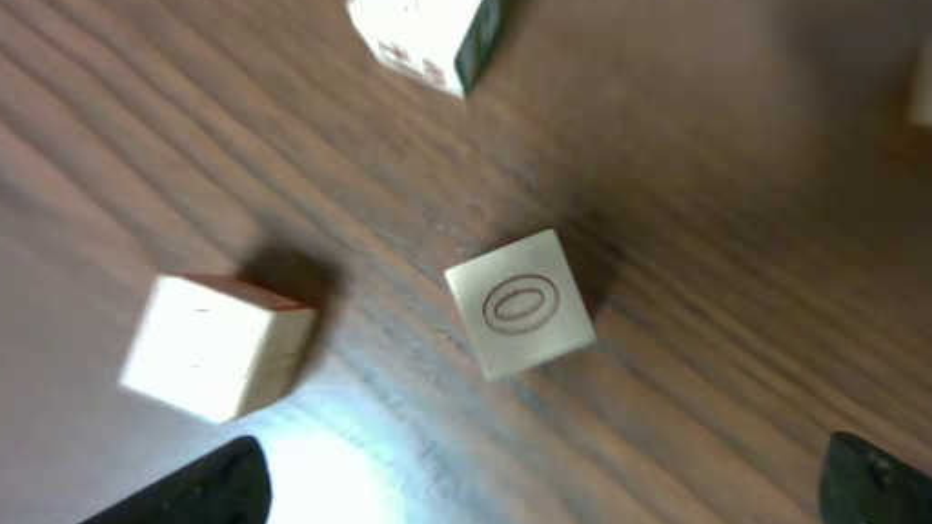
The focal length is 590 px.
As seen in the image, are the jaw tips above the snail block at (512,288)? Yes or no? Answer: no
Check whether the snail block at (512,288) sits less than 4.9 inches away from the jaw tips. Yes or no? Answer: yes
